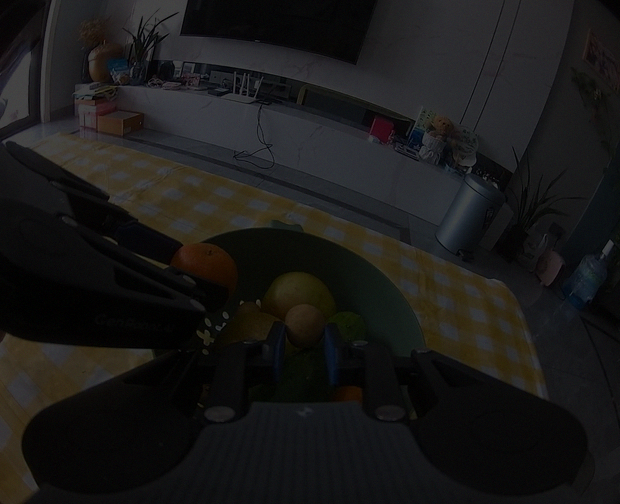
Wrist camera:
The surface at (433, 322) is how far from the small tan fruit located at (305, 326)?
0.26 m

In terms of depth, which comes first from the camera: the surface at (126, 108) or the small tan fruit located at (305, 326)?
the small tan fruit located at (305, 326)

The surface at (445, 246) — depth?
1.42 m

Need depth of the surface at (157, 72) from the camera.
1.70 m

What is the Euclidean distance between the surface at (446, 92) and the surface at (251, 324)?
1.79 m

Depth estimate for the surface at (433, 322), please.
0.34 m

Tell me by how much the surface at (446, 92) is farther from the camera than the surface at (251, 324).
1.17 m

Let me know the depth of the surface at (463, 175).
1.51 m

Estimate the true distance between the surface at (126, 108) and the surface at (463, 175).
2.35 m

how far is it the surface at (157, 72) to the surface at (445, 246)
2.38 m

